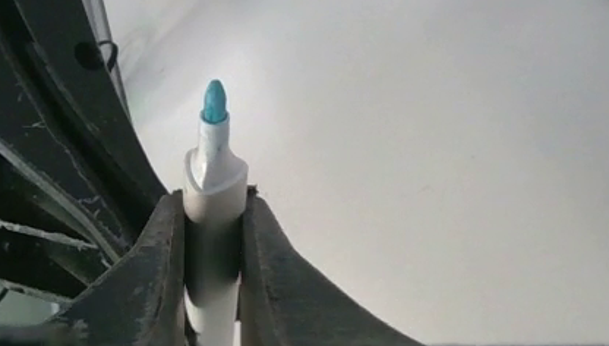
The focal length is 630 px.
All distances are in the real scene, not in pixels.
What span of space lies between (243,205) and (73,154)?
52 mm

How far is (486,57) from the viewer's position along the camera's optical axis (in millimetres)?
378

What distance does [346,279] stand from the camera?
382 millimetres

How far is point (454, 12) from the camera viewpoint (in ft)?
1.324

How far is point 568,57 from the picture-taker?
13.80 inches

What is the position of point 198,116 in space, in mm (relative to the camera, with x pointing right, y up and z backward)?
(-89, 47, -517)

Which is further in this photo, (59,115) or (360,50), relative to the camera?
(360,50)

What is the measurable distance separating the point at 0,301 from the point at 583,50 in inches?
21.18

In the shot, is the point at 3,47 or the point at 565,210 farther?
the point at 565,210

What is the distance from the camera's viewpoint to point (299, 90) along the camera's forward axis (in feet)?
1.504

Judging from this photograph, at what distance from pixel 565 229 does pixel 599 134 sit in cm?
5.0

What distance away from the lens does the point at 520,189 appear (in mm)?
341

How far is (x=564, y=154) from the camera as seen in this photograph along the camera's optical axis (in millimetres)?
334

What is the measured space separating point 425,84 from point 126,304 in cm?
33.7

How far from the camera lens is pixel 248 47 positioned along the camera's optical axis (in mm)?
510

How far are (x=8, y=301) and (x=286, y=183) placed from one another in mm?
330

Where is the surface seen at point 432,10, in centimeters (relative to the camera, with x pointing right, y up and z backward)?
(8.1, 10.5, -41.4)

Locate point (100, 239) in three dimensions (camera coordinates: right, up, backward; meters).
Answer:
(-0.050, -0.016, -0.149)

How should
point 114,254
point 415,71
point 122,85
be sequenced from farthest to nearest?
point 122,85
point 415,71
point 114,254

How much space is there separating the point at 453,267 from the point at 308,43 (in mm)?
205

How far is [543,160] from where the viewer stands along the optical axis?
1.115 ft

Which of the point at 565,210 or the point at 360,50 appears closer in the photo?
the point at 565,210

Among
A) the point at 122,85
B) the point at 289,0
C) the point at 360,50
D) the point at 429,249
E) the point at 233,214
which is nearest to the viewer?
the point at 233,214
